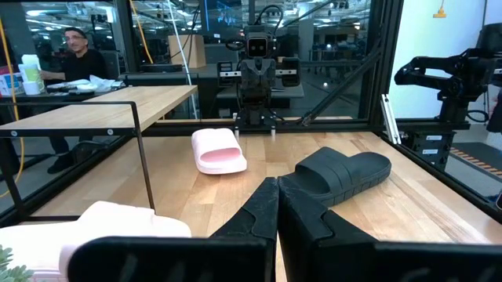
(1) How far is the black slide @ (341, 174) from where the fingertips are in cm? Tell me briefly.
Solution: 32.8 cm from the fingertips.
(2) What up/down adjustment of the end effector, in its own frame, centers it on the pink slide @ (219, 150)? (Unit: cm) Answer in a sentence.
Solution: In gripper coordinates, the vertical correction needed to align with the pink slide @ (219, 150) is 13.9 cm down.
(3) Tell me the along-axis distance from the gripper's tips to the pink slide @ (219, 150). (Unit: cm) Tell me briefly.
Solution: The pink slide @ (219, 150): 39.6 cm.
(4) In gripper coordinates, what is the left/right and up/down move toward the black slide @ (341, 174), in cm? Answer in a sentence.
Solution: You'd move 13.1 cm to the right and 13.0 cm down.
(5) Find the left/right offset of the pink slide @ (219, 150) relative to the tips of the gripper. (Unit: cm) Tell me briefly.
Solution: About 8.3 cm to the left.
